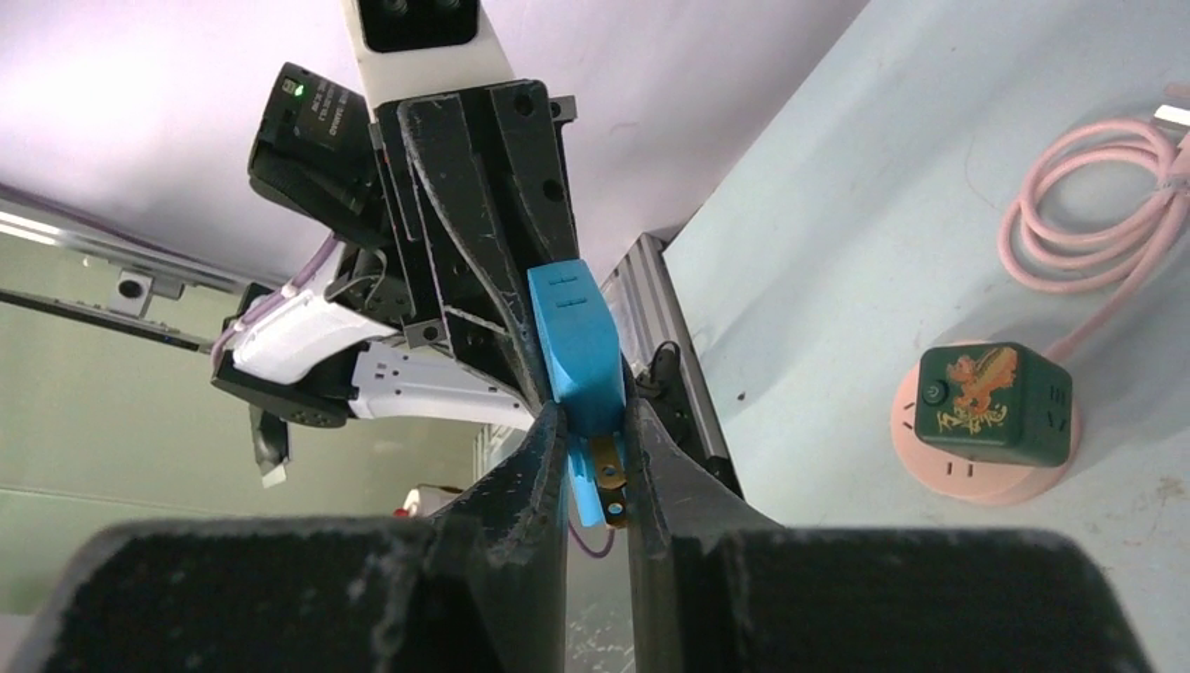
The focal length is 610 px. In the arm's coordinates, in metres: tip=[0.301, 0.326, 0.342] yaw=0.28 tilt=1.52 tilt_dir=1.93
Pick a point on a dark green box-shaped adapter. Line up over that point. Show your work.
Dark green box-shaped adapter: at (994, 391)
Going straight down, the gripper lands at: (1159, 576)
Error right in the image ≈ -0.005 m
Error up in the image ≈ 0.081 m
Image right, in the arm's axes = (cos(yaw), sin(yaw)) = (cos(0.28), sin(0.28)) = (0.961, 0.276)
Image up, in the arm's axes = (-sin(yaw), cos(yaw)) = (-0.276, 0.961)
Move = error right · image right + error up · image up = -0.005 · (0.961, 0.276) + 0.081 · (-0.276, 0.961) = (-0.027, 0.076) m
Target = tip + move = (0.301, 0.326) + (-0.027, 0.076) = (0.274, 0.402) m
Length of the move = √((-0.027)² + 0.076²) = 0.081 m
Lined up already (within 0.02 m)? 0.081 ≥ 0.02, so no
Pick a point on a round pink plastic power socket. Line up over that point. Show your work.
Round pink plastic power socket: at (977, 483)
Going straight down, the gripper lands at: (1159, 576)
Error right in the image ≈ -0.055 m
Error up in the image ≈ 0.059 m
Image right, in the arm's axes = (cos(yaw), sin(yaw)) = (cos(0.28), sin(0.28)) = (0.961, 0.276)
Image up, in the arm's axes = (-sin(yaw), cos(yaw)) = (-0.276, 0.961)
Move = error right · image right + error up · image up = -0.055 · (0.961, 0.276) + 0.059 · (-0.276, 0.961) = (-0.069, 0.042) m
Target = tip + move = (0.301, 0.326) + (-0.069, 0.042) = (0.232, 0.368) m
Length of the move = √((-0.069)² + 0.042²) = 0.081 m
Lined up already (within 0.02 m)? 0.081 ≥ 0.02, so no
